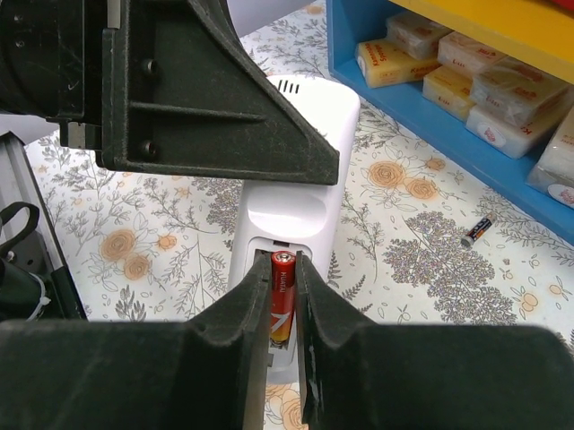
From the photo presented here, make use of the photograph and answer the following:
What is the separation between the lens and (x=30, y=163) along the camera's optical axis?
480mm

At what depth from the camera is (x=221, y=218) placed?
1.253 ft

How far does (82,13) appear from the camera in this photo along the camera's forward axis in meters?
0.120

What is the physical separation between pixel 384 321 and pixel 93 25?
27.9 cm

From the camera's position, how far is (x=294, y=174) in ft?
0.443

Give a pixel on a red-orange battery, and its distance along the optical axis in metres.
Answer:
(282, 300), 0.147 metres

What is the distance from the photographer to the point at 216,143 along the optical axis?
136 millimetres

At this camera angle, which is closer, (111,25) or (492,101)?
(111,25)

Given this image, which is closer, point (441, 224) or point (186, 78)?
point (186, 78)

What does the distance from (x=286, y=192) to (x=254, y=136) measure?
27 millimetres

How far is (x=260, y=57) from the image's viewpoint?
0.549 meters

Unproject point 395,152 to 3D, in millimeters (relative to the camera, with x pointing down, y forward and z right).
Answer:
(-76, 403, 124)

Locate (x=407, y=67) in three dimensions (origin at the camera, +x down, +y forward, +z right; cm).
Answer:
(-18.7, 43.2, 14.9)

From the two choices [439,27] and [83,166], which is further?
[83,166]

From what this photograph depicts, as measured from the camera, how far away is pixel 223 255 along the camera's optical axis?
35.5 cm

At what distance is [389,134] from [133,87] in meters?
0.350

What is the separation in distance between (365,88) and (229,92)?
0.369m

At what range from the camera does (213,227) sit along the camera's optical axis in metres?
0.377
